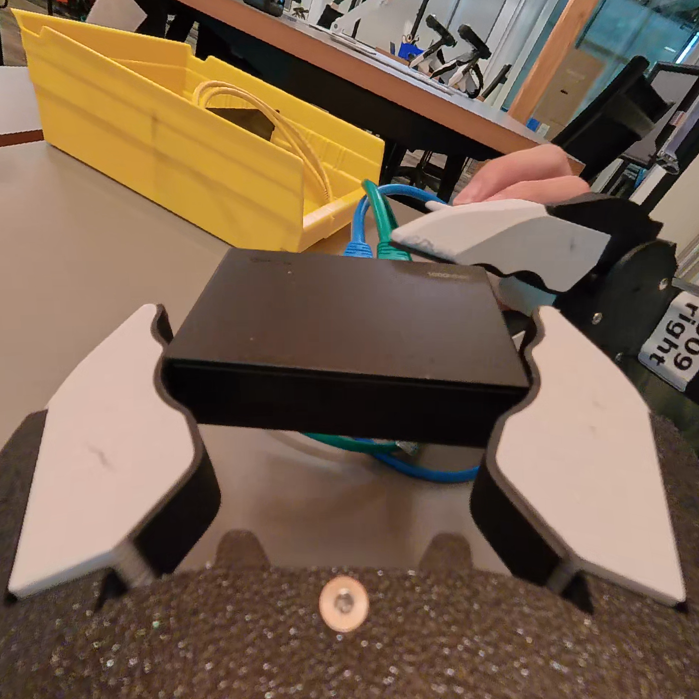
camera range to point (48, 317):
23.1 centimetres
point (131, 439) vs point (120, 133) closest:
Point (131, 439)
point (18, 224) camera distance:
28.0 centimetres
point (118, 20) distance from viewpoint:
254.9 centimetres
camera-to-point (18, 137) distance:
36.8 centimetres
depth to point (335, 90):
61.4 centimetres
